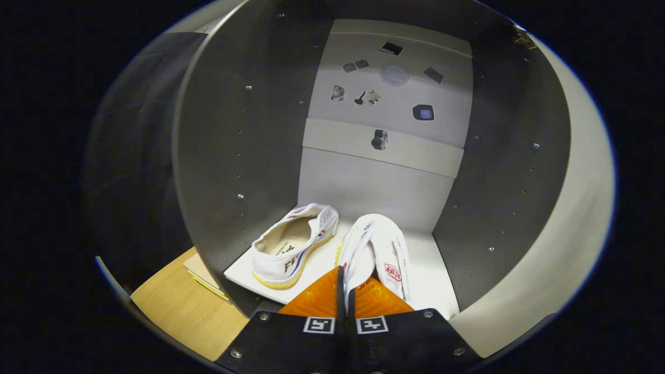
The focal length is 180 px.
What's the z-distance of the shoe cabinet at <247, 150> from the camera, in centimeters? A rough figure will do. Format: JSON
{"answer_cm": 24}

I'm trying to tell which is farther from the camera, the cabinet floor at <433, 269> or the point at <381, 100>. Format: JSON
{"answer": "point at <381, 100>"}

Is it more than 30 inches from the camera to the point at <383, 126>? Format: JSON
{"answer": false}

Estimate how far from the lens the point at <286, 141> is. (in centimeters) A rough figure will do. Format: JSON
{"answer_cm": 34}

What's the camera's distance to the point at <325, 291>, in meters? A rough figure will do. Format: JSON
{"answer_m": 0.10}

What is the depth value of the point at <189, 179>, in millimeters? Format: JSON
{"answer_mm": 152}

